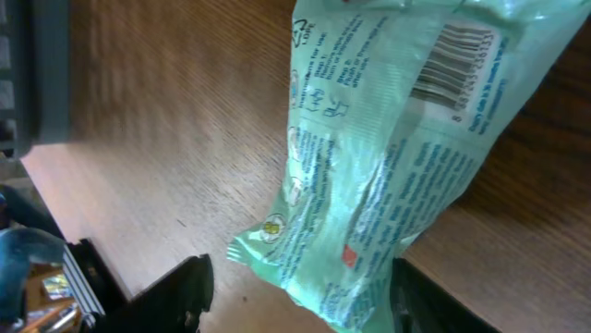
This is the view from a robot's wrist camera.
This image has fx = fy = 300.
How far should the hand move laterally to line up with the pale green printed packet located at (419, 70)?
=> Close to 3.2cm to the right.
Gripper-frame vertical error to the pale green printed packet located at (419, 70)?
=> It's 6.2cm up.
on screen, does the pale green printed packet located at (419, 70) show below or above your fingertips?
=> The pale green printed packet located at (419, 70) appears above the fingertips in the 2D image.
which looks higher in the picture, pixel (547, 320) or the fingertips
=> In the picture, the fingertips appear higher than pixel (547, 320).
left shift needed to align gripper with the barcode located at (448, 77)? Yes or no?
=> No.
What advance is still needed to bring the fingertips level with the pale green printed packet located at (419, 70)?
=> Close to 0.6cm.
